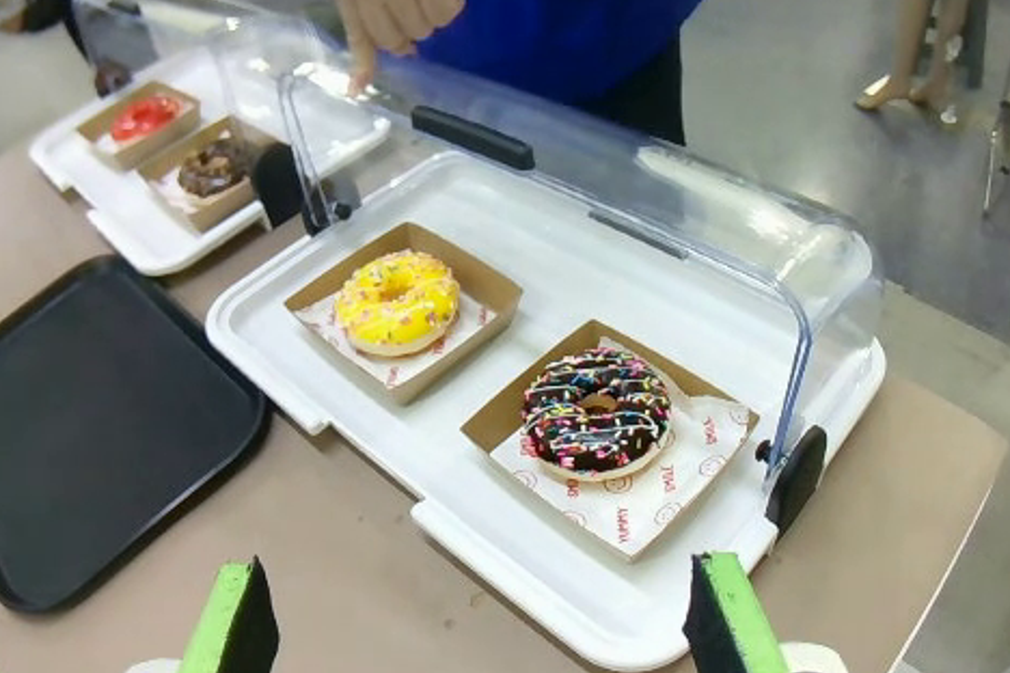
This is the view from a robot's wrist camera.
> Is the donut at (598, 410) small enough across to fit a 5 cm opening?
No
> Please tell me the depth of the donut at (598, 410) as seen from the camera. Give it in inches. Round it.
19 in from the camera.
